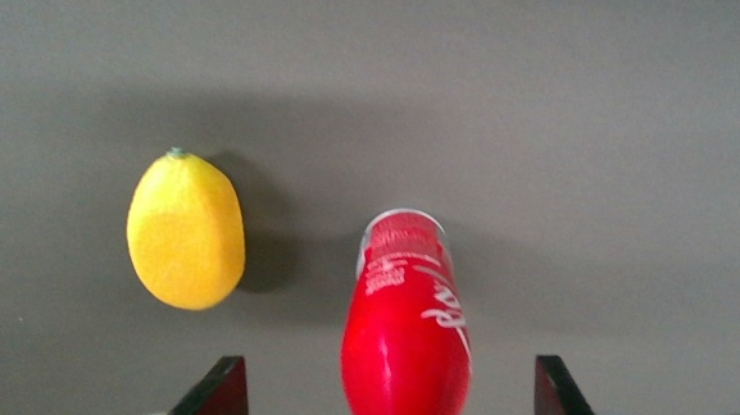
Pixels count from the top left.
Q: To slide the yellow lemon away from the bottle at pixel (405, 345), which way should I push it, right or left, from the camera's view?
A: left
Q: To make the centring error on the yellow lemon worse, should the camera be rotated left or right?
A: right
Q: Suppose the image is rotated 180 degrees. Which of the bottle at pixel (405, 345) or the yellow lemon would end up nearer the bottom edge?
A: the yellow lemon
